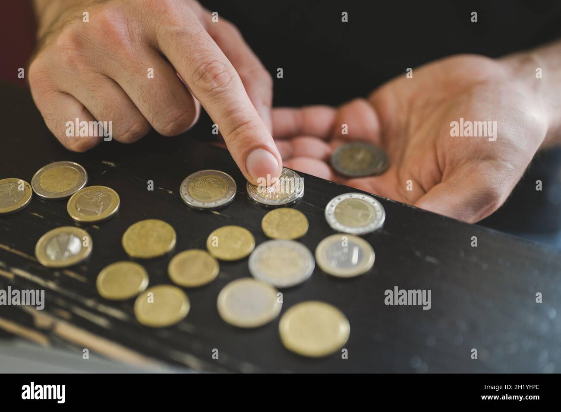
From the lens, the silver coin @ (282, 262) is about 251 mm away.
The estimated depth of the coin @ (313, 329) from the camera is 231 mm.
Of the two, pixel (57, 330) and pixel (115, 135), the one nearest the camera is pixel (57, 330).
